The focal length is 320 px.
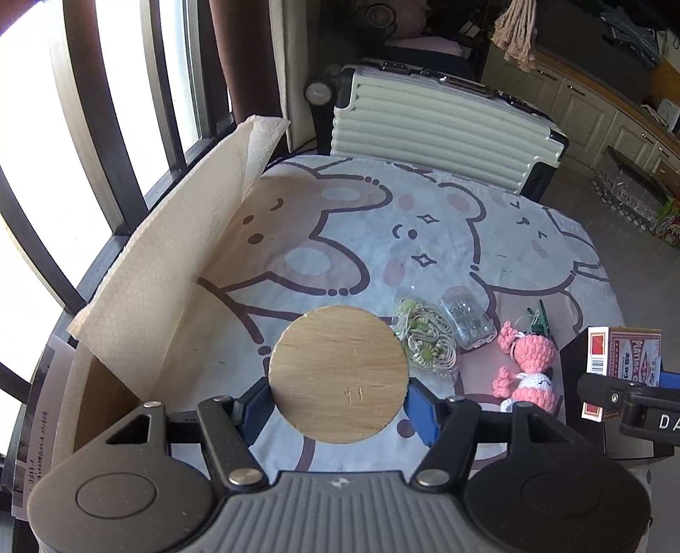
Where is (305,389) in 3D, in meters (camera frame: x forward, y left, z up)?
(0.123, 0.013, -0.038)

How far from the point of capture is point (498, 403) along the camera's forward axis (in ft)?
1.007

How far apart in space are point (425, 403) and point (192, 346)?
0.289 m

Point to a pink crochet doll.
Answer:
(529, 366)

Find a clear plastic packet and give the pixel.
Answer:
(468,319)

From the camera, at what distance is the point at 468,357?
0.338 metres

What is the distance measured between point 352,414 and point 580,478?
0.294ft

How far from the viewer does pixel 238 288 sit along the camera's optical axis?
370mm

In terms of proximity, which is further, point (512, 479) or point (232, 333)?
point (232, 333)

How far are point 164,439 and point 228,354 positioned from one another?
259mm

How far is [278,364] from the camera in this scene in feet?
0.414

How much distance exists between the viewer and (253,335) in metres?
0.334

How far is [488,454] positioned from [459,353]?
0.399ft

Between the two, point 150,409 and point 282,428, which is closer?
point 150,409

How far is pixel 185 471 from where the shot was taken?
55 mm

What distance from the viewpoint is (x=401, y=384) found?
0.122 metres

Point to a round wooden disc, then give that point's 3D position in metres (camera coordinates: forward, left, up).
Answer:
(339, 374), at (0.124, 0.000, -0.032)

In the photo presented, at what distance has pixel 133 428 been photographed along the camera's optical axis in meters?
0.073

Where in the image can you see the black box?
(574, 353)

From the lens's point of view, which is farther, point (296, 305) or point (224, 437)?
point (296, 305)

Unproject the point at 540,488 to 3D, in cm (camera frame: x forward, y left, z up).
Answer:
(4.5, -4.1, -3.9)
